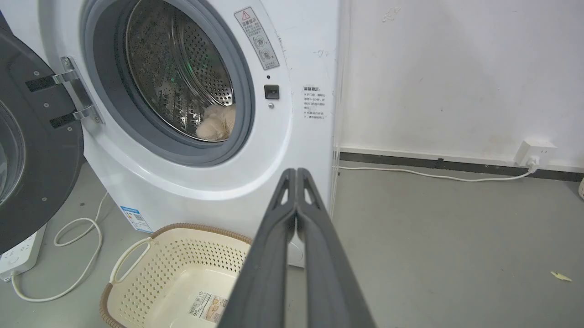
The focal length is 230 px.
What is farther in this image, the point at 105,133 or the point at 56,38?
the point at 105,133

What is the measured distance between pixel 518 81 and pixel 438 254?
59.9cm

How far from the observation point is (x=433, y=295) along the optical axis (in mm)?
527

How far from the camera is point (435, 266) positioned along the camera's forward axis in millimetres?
587

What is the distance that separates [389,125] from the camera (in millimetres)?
858

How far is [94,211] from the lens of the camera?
83.5 cm

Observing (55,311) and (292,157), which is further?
(55,311)

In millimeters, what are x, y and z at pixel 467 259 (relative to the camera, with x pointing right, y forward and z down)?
(484, 592, 269)

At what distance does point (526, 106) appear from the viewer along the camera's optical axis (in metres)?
0.697

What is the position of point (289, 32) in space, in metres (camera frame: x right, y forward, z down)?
(-0.001, 0.272, -0.158)

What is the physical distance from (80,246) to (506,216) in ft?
4.560

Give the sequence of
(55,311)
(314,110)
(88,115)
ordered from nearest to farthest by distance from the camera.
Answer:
(314,110) → (88,115) → (55,311)

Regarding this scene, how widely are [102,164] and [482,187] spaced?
120.2 centimetres

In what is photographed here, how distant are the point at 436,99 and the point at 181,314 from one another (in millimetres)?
992

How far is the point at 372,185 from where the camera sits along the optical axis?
2.830 feet

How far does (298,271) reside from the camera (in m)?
0.591

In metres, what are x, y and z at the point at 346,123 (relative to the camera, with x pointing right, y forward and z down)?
(0.222, 0.894, -0.154)

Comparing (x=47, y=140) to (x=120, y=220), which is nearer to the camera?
(x=47, y=140)

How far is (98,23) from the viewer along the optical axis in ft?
1.164

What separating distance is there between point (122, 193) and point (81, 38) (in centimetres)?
38.6

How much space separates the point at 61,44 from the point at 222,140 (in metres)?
0.346

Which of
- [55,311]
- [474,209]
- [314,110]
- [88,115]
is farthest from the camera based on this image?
[474,209]

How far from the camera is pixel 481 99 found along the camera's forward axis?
2.370 ft
